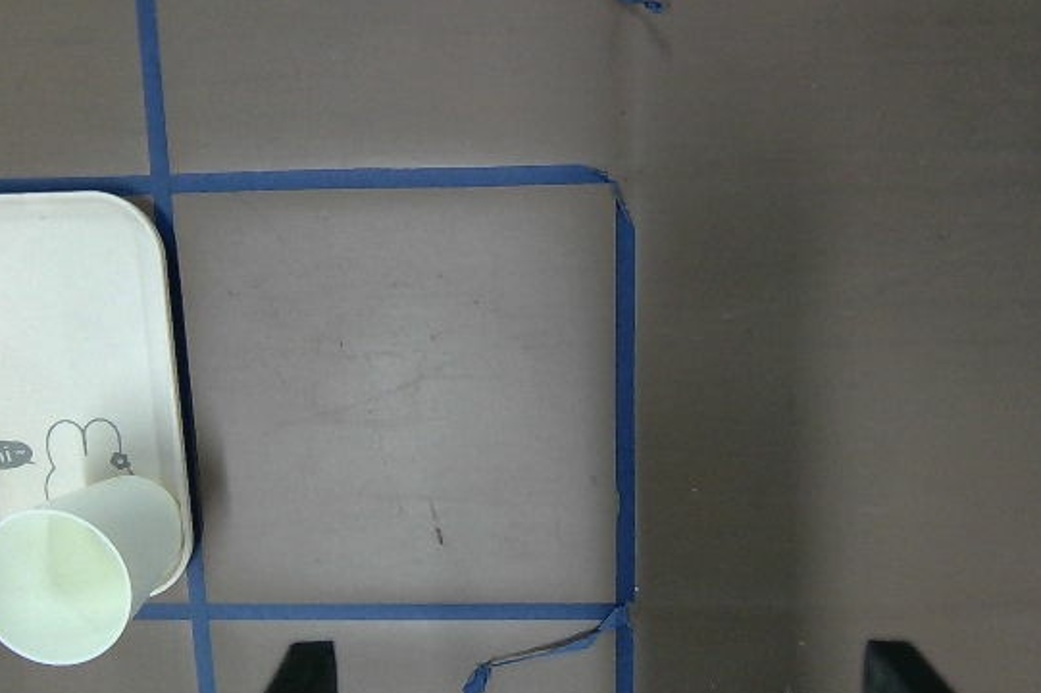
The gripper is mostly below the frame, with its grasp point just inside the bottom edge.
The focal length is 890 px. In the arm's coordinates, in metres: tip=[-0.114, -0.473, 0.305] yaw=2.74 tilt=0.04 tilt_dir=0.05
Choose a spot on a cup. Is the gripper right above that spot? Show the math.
Cup: pixel (66, 568)
Going straight down, the gripper lands at: (587, 371)
Error right in the image ≈ -0.279 m
Error up in the image ≈ -0.098 m
Image right, in the arm's axes = (cos(yaw), sin(yaw)) = (cos(2.74), sin(2.74)) = (-0.920, 0.391)
Image up, in the arm's axes = (-sin(yaw), cos(yaw)) = (-0.391, -0.920)
Move = error right × image right + error up × image up = -0.279 × (-0.920, 0.391) + (-0.098) × (-0.391, -0.920) = (0.295, -0.019) m
Goal = tip + move = (-0.114, -0.473) + (0.295, -0.019) = (0.181, -0.492) m
Distance to move = √(0.295² + (-0.019)²) = 0.296 m
Lined up (within 0.02 m)? 0.296 ≥ 0.02, so no
